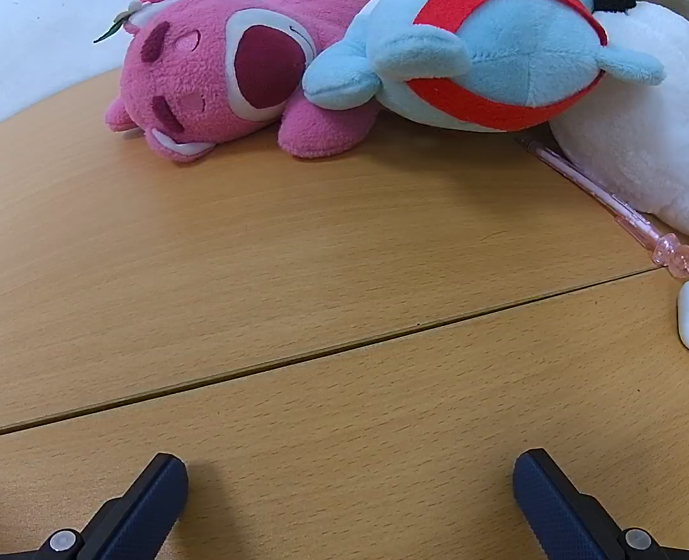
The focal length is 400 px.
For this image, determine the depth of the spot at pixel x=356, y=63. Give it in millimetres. around 174 millimetres
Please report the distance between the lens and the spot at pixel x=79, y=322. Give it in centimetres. around 14.7 centimetres
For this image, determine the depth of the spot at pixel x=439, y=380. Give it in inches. around 4.9 inches
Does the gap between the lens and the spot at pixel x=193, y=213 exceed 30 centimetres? nope
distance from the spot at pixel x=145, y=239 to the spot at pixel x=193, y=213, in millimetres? around 29 millimetres
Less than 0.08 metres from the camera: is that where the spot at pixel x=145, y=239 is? nope
